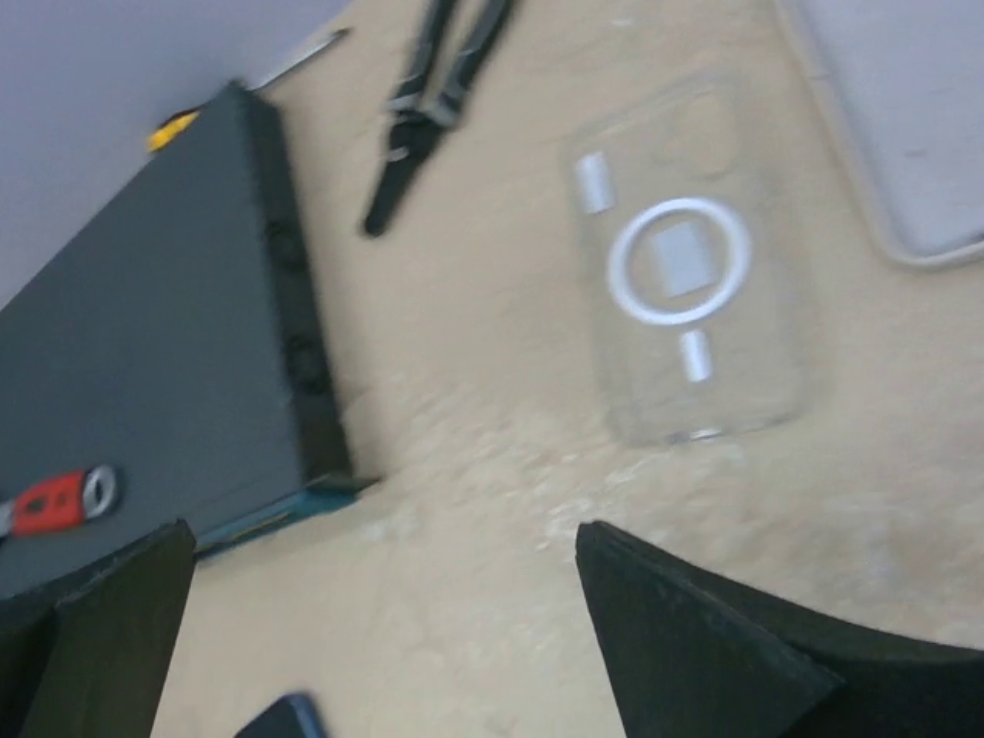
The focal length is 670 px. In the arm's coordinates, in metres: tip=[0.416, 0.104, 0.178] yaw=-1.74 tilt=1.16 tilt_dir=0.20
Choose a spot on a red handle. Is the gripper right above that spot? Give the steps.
Red handle: pixel (49, 506)
Spot straight below the gripper: (650, 505)
Gap right in the image ≈ -0.401 m
Gap up in the image ≈ 0.004 m
Image right, in the arm's axes = (cos(yaw), sin(yaw)) = (cos(-1.74), sin(-1.74)) = (-0.168, -0.986)
Image up, in the arm's axes = (-sin(yaw), cos(yaw)) = (0.986, -0.168)
Move = gap right × image right + gap up × image up = -0.401 × (-0.168, -0.986) + 0.004 × (0.986, -0.168) = (0.071, 0.395) m
Target = tip + move = (0.416, 0.104) + (0.071, 0.395) = (0.487, 0.499) m
Length of the move = √(0.071² + 0.395²) = 0.401 m
Lined up (within 0.02 m)? 0.401 ≥ 0.02, so no
